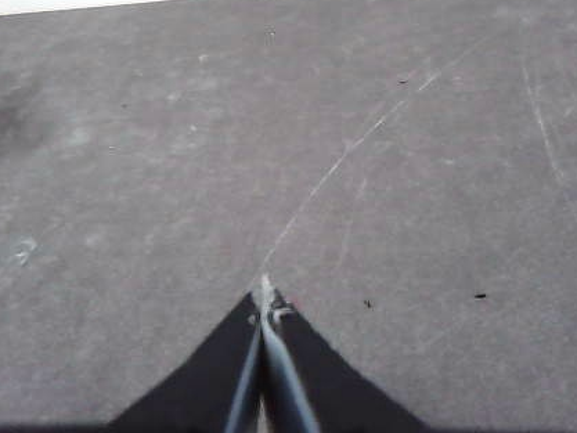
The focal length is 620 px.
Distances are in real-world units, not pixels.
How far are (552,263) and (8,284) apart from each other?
0.280m

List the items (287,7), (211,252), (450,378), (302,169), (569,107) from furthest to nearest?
(287,7)
(569,107)
(302,169)
(211,252)
(450,378)

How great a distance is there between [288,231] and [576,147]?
0.631 feet

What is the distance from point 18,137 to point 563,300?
0.389 metres

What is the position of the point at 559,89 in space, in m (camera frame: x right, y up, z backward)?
(0.198, 0.093, -0.462)

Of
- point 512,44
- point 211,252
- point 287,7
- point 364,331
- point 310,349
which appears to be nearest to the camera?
point 310,349

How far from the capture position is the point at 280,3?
2.263 feet

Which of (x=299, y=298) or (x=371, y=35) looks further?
(x=371, y=35)

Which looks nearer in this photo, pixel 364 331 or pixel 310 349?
pixel 310 349

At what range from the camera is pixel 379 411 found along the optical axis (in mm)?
85

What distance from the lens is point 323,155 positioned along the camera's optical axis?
0.413m

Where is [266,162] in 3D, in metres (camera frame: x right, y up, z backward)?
(-0.015, 0.036, -0.412)

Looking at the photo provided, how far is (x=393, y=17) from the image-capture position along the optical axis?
619 millimetres

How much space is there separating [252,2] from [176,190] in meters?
0.386

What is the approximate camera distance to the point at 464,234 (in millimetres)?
336

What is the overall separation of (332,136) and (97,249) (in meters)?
0.178

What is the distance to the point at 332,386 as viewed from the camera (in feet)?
0.298

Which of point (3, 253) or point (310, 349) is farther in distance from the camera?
point (3, 253)

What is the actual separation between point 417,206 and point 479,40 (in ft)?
0.845

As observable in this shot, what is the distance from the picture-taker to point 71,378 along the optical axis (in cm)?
27.7

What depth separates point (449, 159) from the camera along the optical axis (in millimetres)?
398

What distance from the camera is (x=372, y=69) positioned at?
0.520 meters

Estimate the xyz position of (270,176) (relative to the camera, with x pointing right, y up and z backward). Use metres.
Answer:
(-0.012, 0.026, -0.398)
